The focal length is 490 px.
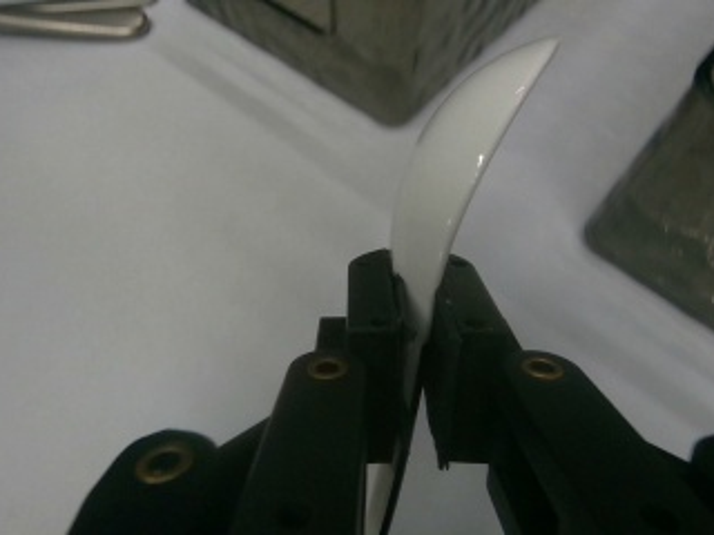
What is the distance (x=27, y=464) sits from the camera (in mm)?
153

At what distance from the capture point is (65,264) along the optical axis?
0.185m

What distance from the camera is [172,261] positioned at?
185mm

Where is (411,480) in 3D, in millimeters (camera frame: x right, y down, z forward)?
(17, 66, 150)

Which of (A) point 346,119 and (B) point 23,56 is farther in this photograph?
(B) point 23,56

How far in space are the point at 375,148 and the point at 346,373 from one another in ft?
0.507

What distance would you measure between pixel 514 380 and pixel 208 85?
0.211m

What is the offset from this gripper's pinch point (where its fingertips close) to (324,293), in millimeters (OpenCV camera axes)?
(-21, 3, 66)

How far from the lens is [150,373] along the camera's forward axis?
0.544ft

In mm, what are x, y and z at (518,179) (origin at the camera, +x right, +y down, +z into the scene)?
(67, -37, 201)

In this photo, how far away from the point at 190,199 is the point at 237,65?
7.8 centimetres

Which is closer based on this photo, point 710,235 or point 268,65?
point 710,235

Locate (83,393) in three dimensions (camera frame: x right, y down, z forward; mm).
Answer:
(-92, 43, 163)

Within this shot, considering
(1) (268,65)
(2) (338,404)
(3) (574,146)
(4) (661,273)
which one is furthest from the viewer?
(1) (268,65)

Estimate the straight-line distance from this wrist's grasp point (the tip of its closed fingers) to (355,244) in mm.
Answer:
78

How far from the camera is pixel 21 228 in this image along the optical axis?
19.3 centimetres

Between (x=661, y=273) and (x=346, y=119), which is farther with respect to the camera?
(x=346, y=119)

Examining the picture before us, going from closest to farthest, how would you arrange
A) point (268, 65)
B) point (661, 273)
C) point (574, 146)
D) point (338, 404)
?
point (338, 404) → point (661, 273) → point (574, 146) → point (268, 65)

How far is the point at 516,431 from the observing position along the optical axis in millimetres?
62

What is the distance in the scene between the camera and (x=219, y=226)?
0.192m

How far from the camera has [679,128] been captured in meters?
0.127

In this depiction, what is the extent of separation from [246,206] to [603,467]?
16.8cm

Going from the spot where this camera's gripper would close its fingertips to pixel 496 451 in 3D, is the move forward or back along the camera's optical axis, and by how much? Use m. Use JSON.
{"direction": "back", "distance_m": 0.041}

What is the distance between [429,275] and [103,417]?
13.1 cm

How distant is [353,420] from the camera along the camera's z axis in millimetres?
60

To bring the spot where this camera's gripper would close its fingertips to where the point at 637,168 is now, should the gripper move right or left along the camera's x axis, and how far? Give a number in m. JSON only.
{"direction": "right", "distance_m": 0.076}

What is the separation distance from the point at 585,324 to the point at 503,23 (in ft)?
0.489
